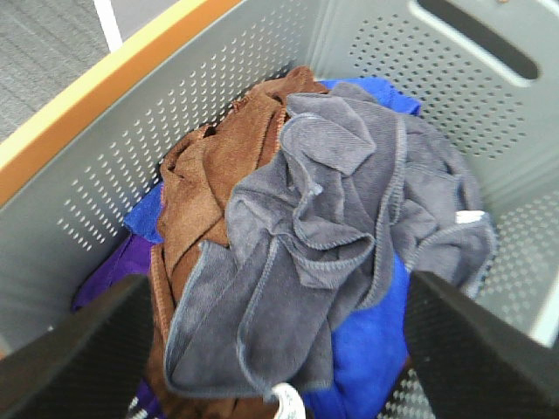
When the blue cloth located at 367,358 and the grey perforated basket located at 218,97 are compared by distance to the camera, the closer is the blue cloth.
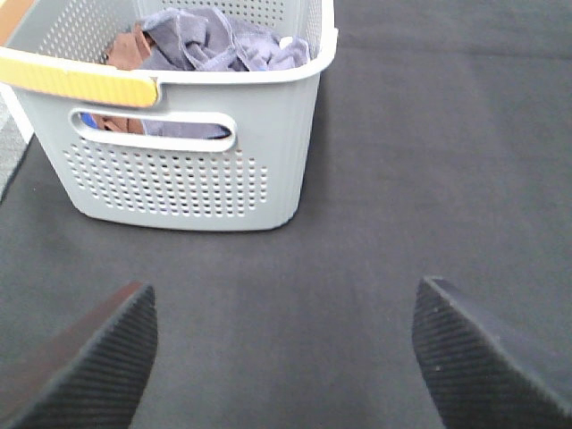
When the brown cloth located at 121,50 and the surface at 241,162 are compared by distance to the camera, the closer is the surface at 241,162.
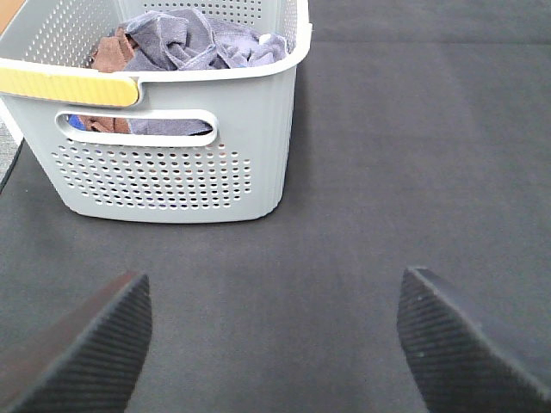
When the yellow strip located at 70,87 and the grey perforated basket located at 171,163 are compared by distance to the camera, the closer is the yellow strip.
